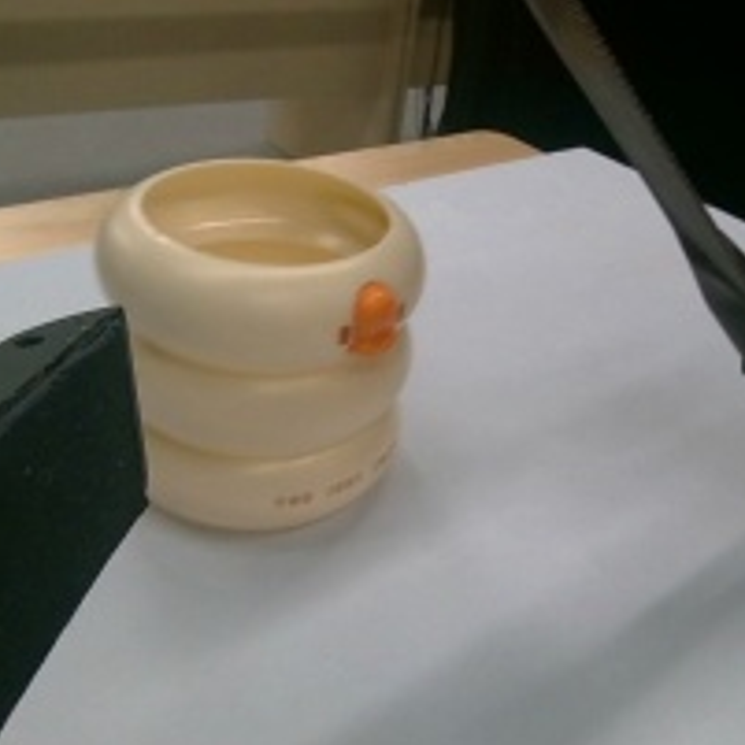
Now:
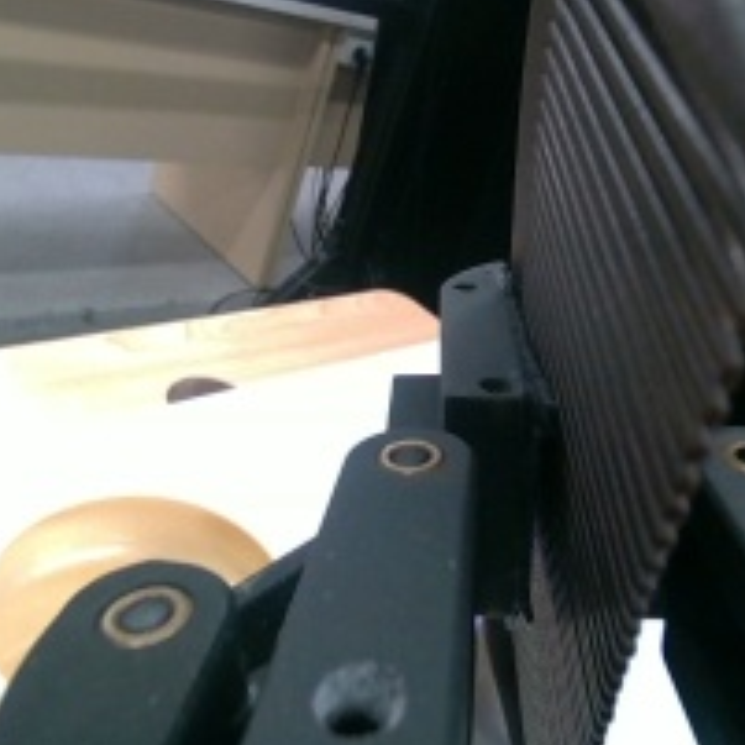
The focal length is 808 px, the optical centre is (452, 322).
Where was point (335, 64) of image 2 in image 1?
out of view
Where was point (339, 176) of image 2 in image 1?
[438, 93]
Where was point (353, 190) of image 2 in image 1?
[454, 95]
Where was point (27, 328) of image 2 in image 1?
hidden
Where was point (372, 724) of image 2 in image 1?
on the gripper
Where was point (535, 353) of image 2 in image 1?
on the gripper
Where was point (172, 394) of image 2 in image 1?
hidden
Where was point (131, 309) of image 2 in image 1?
hidden
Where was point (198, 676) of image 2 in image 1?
on the gripper
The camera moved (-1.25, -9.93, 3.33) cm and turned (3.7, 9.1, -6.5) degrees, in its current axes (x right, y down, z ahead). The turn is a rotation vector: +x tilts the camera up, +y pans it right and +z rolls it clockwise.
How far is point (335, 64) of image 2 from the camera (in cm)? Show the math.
In image 1: out of view, so can't triangulate
Estimated depth ≈ 181.5 cm
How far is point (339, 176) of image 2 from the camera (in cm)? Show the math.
In image 1: (438, 93)
Lens distortion: small
Without the rotation = (438, 93) rotated by (-3.7, -9.1, 6.5) degrees = (333, 138)
Parallax in y = 138 - 176 = -38 px
Pixels from centre = 138 - 322 = -184 px
Depth = (focal length * move down - pixels from centre * move ahead) / parallax = (808 * (-9.93) - (-184) * 3.33) / (-38) = (-8023.44 - (-612.72)) / (-38) = -7410.72 / (-38) = 195.0 cm
